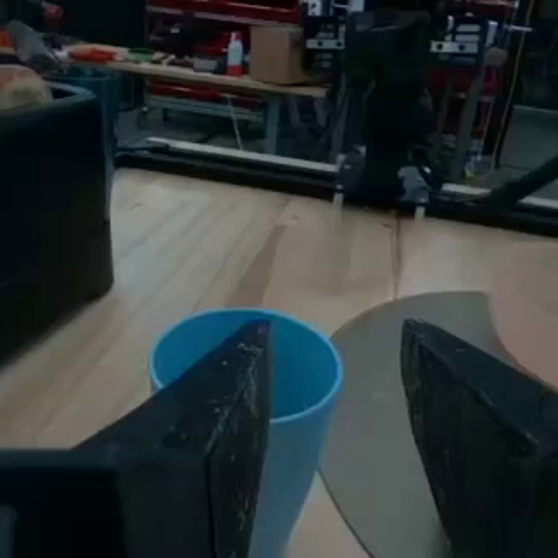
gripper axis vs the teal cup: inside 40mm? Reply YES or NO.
NO
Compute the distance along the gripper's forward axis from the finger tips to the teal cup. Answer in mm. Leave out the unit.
123
